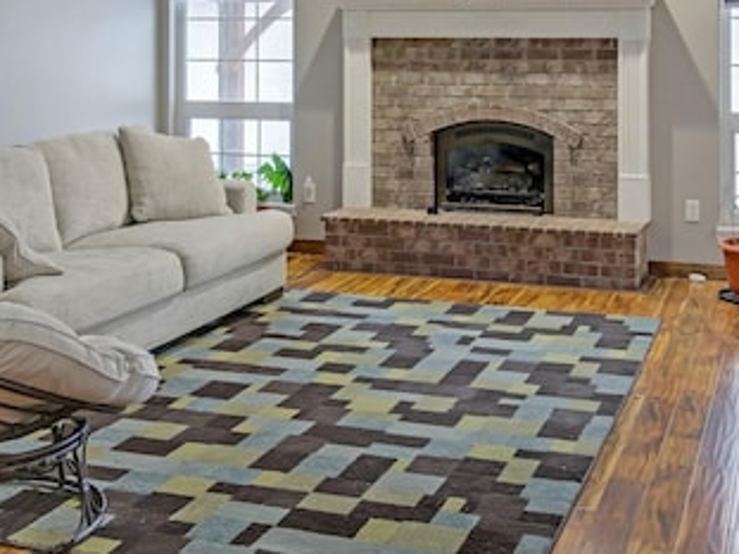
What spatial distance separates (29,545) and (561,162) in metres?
4.98

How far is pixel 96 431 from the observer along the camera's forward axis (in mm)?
4181

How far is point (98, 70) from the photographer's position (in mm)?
7541

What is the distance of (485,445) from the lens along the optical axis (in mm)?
4078

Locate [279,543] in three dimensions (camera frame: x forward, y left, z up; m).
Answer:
(3.20, 0.24, -0.70)

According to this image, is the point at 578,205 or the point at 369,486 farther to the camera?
the point at 578,205

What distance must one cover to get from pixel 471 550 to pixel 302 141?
5292mm

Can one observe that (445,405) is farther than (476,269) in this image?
No

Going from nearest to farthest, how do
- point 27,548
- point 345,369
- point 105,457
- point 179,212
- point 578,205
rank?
point 27,548 < point 105,457 < point 345,369 < point 179,212 < point 578,205

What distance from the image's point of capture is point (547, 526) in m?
3.33

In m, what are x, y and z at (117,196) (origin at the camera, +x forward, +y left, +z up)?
(6.14, 1.28, 0.41)

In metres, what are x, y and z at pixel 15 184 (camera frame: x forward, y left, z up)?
(5.39, 1.59, 0.42)

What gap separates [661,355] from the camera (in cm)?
540

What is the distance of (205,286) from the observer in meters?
5.71

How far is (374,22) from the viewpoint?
7.70 m

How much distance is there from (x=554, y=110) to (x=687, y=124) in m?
0.81

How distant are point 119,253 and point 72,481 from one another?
188cm

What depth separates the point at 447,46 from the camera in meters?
7.64

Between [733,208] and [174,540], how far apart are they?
5.02 m

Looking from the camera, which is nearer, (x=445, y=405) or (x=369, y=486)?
(x=369, y=486)

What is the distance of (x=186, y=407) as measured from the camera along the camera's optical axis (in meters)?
4.48

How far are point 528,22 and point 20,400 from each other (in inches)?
199

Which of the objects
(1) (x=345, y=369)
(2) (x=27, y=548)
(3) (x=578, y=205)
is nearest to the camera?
(2) (x=27, y=548)
